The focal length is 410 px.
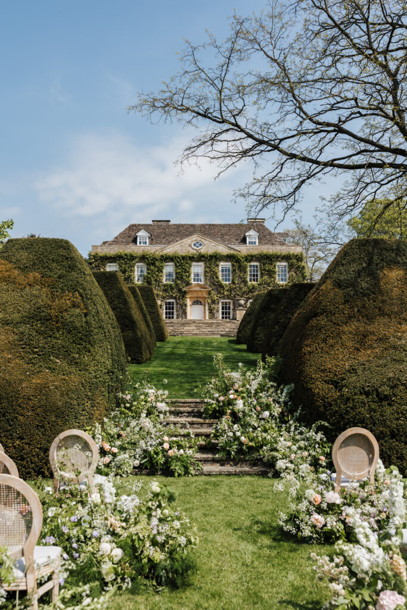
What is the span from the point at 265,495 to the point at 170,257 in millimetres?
33227

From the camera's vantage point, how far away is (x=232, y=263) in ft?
125

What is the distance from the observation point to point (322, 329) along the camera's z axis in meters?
7.56

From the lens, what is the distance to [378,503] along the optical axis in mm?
4109

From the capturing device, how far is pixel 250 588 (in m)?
3.57

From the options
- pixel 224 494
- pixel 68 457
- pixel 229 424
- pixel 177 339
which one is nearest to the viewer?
pixel 68 457

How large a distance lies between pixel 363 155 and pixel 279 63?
376 centimetres

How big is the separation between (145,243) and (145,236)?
0.70m

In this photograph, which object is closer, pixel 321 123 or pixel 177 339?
pixel 321 123

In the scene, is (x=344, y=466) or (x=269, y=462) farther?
(x=269, y=462)

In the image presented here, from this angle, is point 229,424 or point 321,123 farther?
point 321,123

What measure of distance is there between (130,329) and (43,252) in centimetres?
600

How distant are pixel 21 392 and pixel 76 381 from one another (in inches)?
33.2

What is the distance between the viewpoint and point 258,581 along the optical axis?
366 cm

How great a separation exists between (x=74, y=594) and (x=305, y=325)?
5.91m

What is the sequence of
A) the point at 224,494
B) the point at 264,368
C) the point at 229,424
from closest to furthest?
the point at 224,494
the point at 229,424
the point at 264,368

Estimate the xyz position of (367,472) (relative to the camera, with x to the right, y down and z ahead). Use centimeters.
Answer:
(182, 186, 455)

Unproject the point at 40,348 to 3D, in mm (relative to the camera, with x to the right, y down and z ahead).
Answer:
(-2793, 739, 7016)

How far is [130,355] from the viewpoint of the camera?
13.6m

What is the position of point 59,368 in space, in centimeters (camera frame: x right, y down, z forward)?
(-242, 106, 687)

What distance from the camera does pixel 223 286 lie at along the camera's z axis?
124 ft

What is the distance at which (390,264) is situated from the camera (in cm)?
795

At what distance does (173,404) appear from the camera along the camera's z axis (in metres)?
8.88
